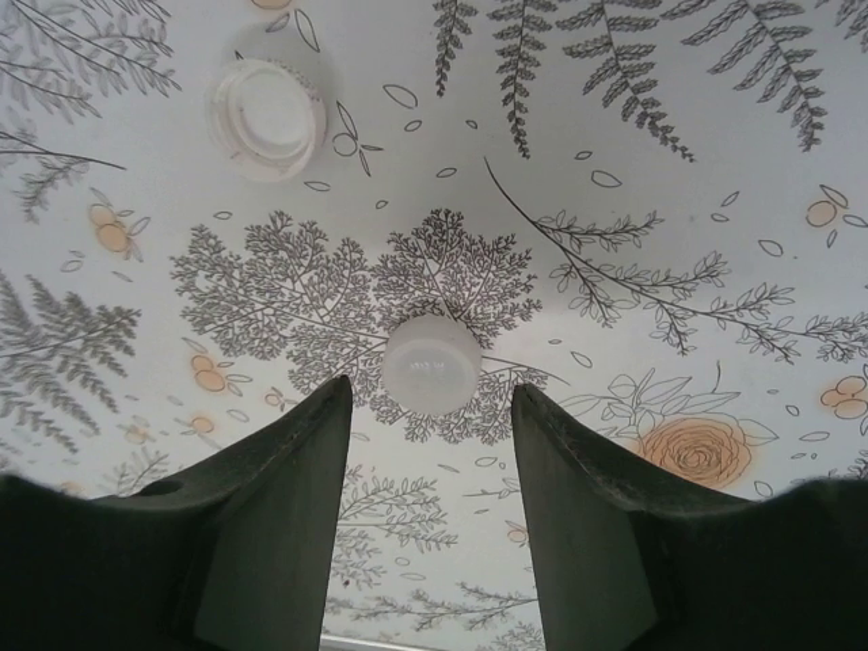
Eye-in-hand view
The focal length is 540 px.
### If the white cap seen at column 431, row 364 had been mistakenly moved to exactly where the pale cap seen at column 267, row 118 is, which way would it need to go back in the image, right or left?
right

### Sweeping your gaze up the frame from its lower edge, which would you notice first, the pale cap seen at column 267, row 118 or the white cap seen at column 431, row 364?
the white cap

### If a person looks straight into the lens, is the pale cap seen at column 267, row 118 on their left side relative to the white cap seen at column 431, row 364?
no

